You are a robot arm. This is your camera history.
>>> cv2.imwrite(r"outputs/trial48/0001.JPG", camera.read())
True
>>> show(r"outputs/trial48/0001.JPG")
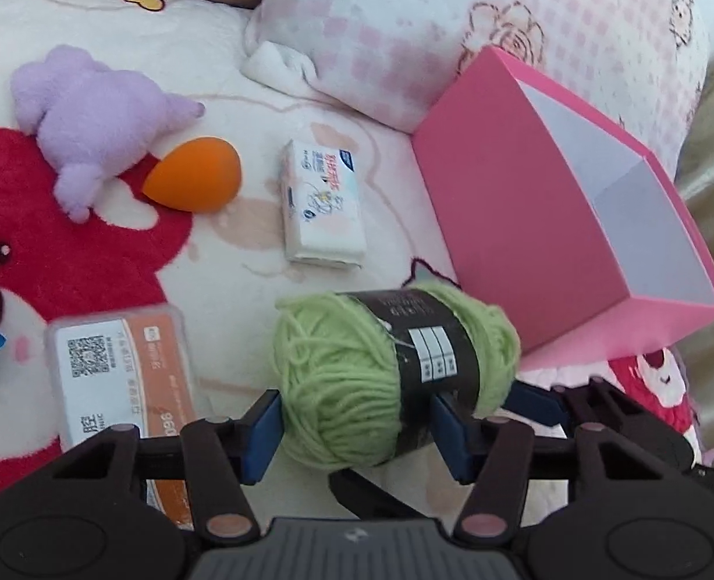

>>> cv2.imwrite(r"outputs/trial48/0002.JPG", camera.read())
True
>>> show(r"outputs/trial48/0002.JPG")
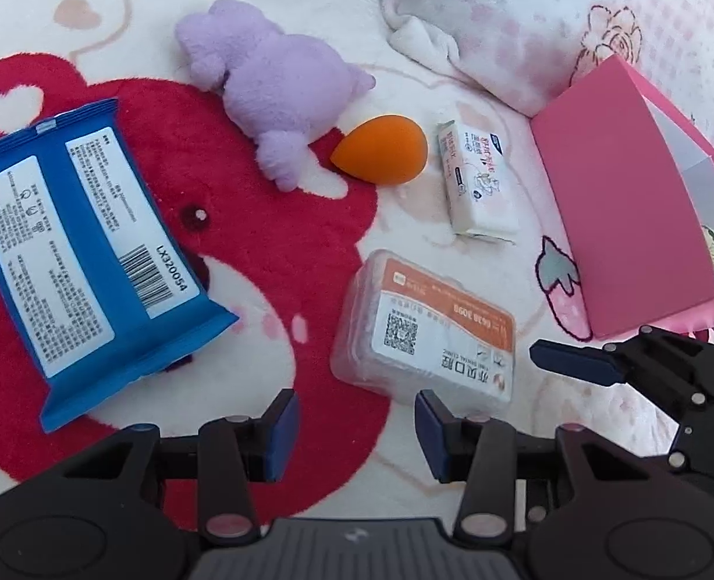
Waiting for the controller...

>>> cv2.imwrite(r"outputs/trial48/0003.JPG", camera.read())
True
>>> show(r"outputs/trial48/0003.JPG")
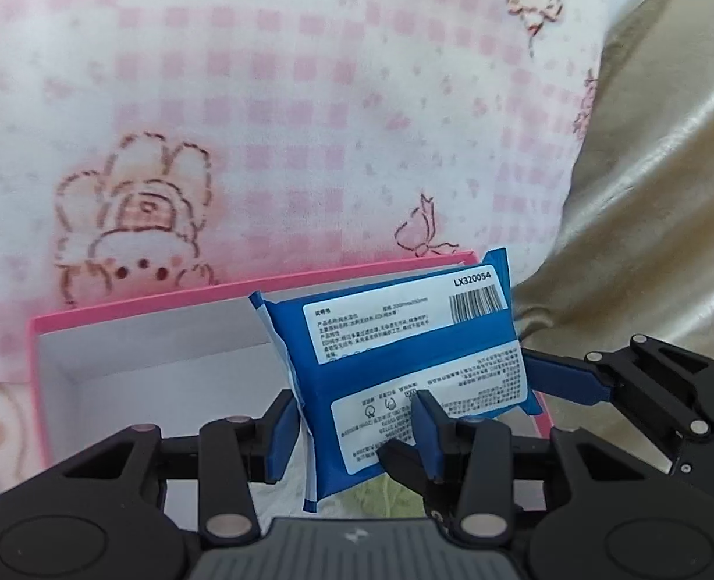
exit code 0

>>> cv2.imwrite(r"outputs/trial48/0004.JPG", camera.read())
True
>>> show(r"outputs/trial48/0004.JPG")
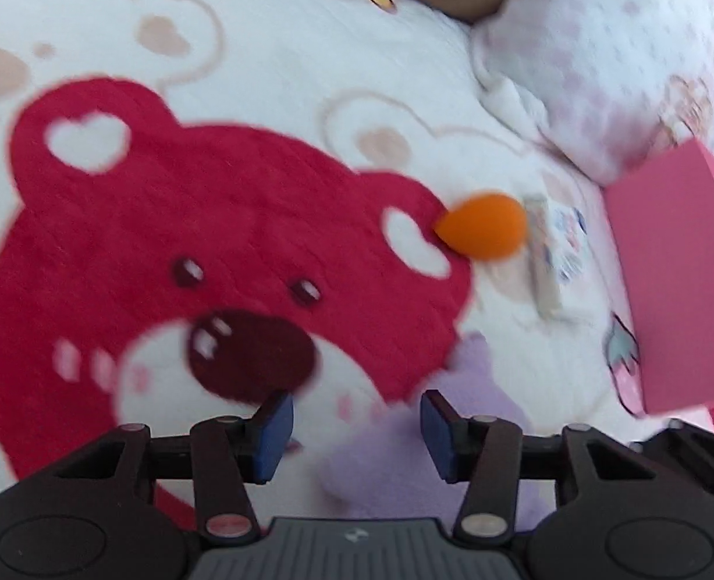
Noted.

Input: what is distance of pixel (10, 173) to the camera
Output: approx. 13.7 centimetres
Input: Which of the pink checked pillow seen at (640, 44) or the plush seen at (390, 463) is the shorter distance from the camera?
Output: the plush
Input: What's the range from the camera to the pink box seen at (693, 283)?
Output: approx. 25.2 centimetres
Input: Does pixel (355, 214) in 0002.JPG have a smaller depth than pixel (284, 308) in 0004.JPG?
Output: no
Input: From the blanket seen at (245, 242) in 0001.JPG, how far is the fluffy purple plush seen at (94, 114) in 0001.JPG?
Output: approx. 10.9 centimetres
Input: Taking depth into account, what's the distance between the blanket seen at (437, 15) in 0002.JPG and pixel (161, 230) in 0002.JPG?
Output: approx. 26.8 centimetres
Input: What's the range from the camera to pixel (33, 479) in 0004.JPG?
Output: approx. 5.9 centimetres
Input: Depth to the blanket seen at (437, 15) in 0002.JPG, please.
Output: approx. 28.6 centimetres
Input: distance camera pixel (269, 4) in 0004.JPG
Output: approx. 22.8 centimetres
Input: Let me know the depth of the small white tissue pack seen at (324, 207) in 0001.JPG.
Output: approx. 24.5 centimetres
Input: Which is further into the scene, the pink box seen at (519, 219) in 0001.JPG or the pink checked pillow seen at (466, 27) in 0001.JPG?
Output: the pink checked pillow
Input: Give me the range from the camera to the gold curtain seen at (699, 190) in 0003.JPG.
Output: approx. 47.0 centimetres
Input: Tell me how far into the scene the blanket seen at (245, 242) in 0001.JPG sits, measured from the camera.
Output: approx. 23.1 centimetres
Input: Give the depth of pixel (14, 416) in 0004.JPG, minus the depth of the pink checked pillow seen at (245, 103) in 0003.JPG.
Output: -11.9 centimetres
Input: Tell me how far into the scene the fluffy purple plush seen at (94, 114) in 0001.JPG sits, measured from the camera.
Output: approx. 17.5 centimetres
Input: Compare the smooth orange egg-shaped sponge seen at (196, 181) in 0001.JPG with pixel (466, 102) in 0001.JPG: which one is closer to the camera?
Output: the smooth orange egg-shaped sponge seen at (196, 181) in 0001.JPG
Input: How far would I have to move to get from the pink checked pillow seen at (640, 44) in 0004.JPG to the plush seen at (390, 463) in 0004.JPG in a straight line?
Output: approx. 37.0 centimetres
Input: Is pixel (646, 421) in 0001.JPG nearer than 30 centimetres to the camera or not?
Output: yes
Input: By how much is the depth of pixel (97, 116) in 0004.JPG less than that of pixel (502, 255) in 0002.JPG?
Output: 11.2 centimetres
